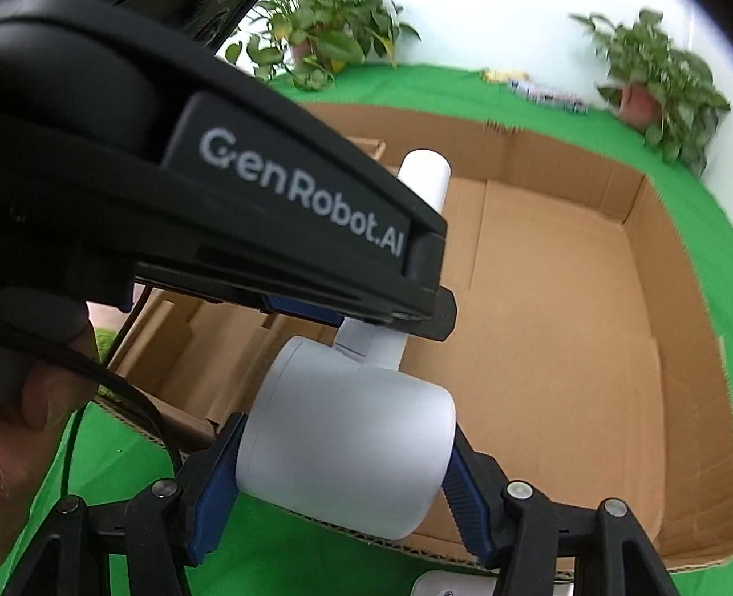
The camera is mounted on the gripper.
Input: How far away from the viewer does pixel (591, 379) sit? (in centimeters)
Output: Its depth is about 20.1 cm.
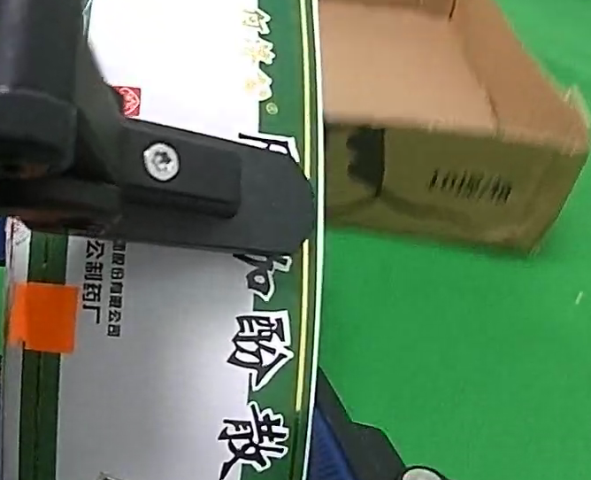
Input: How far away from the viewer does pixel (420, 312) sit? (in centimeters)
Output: Its depth is about 25.1 cm.
